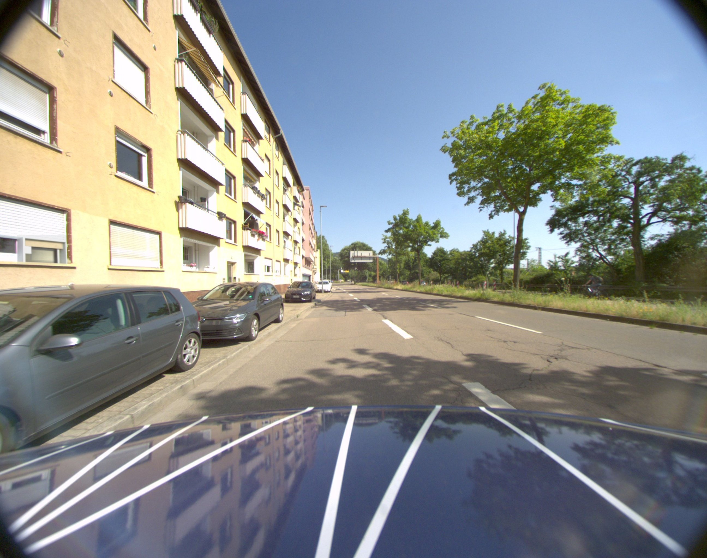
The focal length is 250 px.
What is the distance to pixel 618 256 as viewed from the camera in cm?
2134

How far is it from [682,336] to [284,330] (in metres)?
10.6

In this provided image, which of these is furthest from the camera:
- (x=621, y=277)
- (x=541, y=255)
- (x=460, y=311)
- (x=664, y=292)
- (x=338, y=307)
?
(x=541, y=255)

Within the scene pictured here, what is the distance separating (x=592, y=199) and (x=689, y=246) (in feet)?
20.6

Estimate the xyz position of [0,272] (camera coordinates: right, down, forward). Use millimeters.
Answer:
(-7035, -193, 4928)

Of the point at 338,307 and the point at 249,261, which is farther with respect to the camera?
the point at 249,261

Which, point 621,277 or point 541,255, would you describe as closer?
point 621,277

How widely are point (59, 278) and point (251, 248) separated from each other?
1074cm

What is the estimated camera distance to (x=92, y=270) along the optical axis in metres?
6.69

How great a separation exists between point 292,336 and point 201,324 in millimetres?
3025

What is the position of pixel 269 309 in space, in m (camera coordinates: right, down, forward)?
(-2.54, 0.81, 7.37)

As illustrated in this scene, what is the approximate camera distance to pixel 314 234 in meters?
52.4

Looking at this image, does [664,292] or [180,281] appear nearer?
[180,281]

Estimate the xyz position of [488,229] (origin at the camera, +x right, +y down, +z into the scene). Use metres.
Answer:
(18.39, -7.17, 34.29)

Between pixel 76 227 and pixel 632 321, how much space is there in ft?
50.2

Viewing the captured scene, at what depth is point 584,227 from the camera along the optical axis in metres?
24.6

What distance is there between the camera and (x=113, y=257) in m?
7.38

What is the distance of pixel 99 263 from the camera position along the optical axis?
6859mm

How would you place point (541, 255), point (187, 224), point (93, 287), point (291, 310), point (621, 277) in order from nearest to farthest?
point (93, 287) → point (187, 224) → point (291, 310) → point (621, 277) → point (541, 255)

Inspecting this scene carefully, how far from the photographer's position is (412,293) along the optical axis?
25745 mm

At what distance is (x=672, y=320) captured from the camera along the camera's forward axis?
6.59 meters

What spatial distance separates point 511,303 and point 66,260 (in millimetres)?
15937

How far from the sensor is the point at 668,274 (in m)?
18.3
